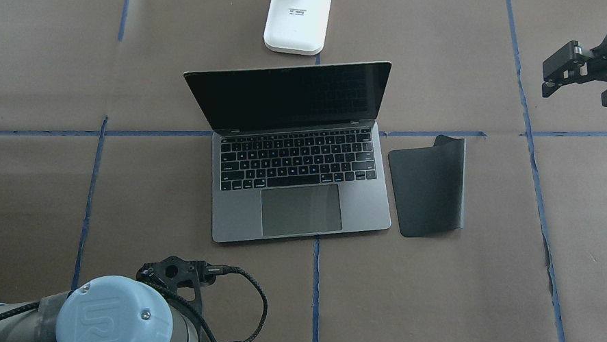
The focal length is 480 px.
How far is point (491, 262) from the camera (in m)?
0.817
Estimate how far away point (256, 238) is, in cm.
82.2
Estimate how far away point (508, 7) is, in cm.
100.9
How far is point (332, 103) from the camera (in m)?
0.900
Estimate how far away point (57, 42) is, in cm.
96.9
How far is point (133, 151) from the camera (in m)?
0.883
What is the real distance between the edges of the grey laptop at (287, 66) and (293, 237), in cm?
33.6
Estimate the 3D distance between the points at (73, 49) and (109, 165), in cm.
28.2
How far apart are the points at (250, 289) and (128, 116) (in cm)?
41.0
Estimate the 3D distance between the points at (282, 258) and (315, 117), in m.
0.270
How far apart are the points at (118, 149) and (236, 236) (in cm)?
28.4
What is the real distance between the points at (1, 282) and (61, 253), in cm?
9.9
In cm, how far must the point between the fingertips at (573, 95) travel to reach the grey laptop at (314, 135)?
43.0
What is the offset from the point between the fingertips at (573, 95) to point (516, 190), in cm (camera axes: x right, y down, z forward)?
-1.7, 13.7, 16.7
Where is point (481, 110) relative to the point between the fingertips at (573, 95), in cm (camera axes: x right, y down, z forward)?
-6.1, -1.6, 22.6
